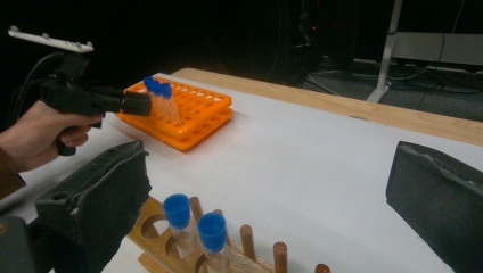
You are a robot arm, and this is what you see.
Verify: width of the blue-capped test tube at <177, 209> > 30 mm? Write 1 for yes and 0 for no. 0
